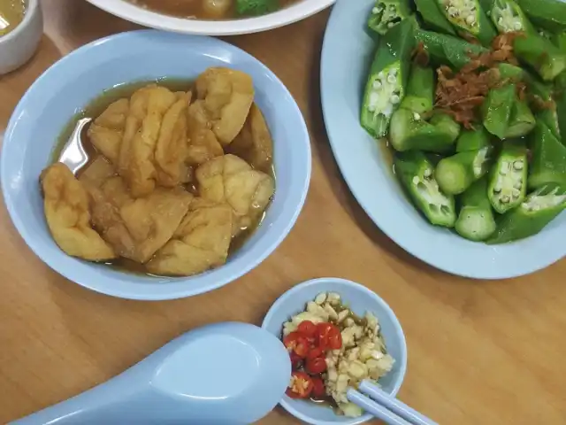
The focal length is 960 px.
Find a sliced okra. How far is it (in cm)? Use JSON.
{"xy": [508, 177], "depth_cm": 47.2}
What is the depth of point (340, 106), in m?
0.46
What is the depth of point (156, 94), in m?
0.42
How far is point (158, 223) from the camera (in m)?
0.41
